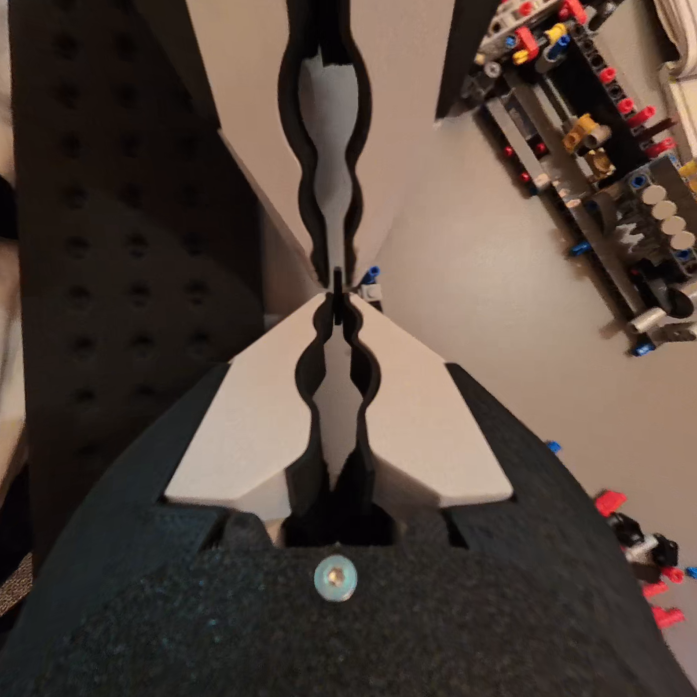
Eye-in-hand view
proximity winner the surface at <476, 472> vs the surface at <516, 121>:
surface at <476, 472>
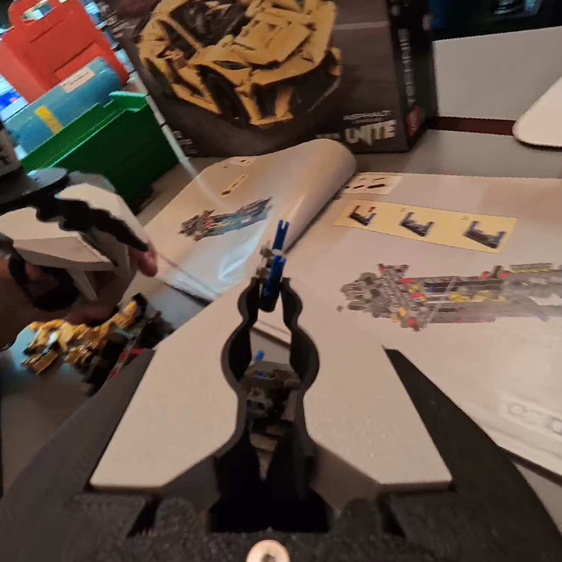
proximity winner the surface at <540, 111> vs the surface at <445, 294>:
surface at <445, 294>
